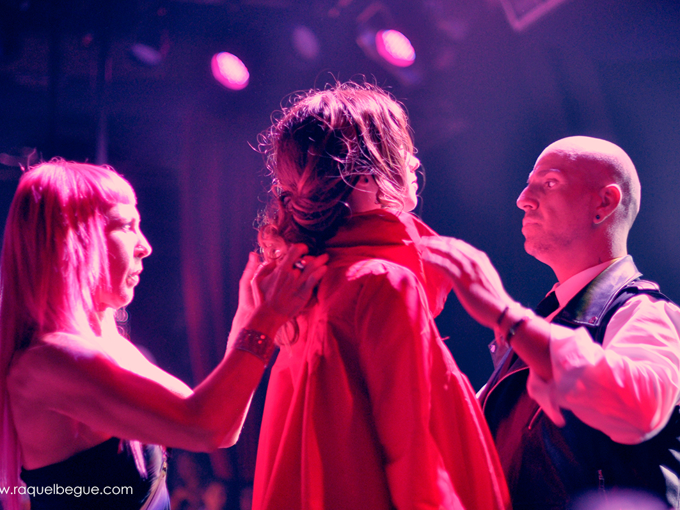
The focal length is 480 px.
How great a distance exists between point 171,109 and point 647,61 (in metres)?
3.37

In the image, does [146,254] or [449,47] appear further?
[449,47]

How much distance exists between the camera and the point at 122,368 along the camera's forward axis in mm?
1101

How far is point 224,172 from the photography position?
12.6ft

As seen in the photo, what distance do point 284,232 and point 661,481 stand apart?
42.6 inches

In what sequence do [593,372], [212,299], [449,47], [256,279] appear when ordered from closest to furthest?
[593,372] → [256,279] → [449,47] → [212,299]

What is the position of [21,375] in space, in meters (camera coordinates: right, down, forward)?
(-0.73, 0.27, 1.11)

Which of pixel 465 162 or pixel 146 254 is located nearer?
pixel 146 254

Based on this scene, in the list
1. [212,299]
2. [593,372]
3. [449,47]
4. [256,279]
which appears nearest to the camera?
[593,372]

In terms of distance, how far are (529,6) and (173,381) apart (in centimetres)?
281

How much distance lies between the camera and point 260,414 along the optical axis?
376 centimetres

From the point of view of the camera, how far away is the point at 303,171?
102cm

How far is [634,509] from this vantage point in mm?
1122

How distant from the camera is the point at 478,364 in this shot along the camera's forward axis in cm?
374

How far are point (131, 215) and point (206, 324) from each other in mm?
2748

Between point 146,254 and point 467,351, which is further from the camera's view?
point 467,351

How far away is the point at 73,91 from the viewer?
3.72 m

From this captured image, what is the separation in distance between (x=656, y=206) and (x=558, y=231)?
2.41 metres

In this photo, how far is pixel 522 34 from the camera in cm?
328

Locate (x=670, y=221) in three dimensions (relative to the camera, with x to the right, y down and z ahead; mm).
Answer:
(2258, -232, 3226)

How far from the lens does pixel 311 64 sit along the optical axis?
3.55m

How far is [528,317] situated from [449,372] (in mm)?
277

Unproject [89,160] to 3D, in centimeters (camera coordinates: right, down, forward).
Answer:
(-186, -70, 360)
